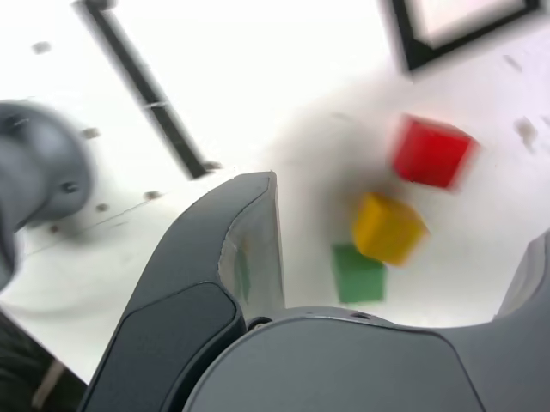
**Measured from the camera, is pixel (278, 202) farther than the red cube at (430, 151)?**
yes

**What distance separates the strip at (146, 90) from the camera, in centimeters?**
I'd say 25.6 cm.

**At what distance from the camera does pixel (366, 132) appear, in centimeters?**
I'd say 26.6 cm.

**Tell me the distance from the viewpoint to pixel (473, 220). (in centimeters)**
Around 30.1 cm.

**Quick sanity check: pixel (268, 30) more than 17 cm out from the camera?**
yes

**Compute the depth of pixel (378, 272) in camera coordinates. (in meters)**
Roughly 0.291 m from the viewpoint.

